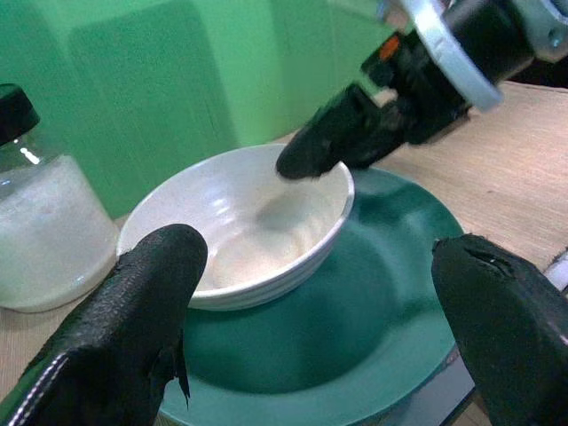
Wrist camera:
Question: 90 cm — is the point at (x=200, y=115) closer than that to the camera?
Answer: Yes

